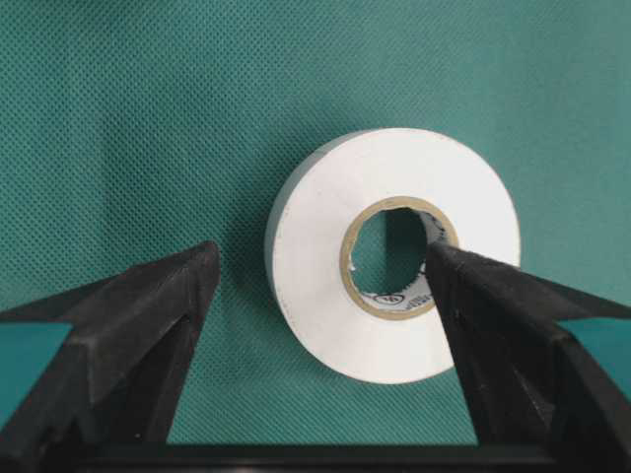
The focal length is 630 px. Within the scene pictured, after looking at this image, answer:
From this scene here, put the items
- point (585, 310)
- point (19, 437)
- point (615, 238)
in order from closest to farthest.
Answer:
point (19, 437)
point (585, 310)
point (615, 238)

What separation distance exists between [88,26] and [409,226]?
0.114 metres

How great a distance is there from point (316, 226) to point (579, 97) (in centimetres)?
10.6

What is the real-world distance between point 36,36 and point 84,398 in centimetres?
12.4

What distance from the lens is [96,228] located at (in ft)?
0.607

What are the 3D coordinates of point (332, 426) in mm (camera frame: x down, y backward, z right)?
(64, -208, 9)

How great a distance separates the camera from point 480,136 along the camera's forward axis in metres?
0.206

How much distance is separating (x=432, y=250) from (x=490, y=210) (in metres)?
0.030

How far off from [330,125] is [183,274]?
0.082 metres

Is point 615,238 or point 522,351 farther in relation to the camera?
point 615,238

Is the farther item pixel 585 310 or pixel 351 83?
pixel 351 83

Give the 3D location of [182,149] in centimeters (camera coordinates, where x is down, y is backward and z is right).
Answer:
(-2.5, -18.7, -3.6)

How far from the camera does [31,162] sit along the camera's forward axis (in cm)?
17.9

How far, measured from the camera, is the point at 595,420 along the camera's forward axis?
0.270ft

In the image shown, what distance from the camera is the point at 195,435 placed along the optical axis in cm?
19.9

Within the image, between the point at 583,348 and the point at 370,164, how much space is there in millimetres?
94

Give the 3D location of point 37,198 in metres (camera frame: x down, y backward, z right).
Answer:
(-0.010, -0.181, -0.077)

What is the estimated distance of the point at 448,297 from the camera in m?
0.151

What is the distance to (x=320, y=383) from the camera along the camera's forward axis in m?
0.206

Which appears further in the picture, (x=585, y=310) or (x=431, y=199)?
(x=431, y=199)

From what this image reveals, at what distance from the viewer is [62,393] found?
0.290 feet

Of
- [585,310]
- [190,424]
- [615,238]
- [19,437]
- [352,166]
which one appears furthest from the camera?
[615,238]

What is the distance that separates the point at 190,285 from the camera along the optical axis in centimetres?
14.0
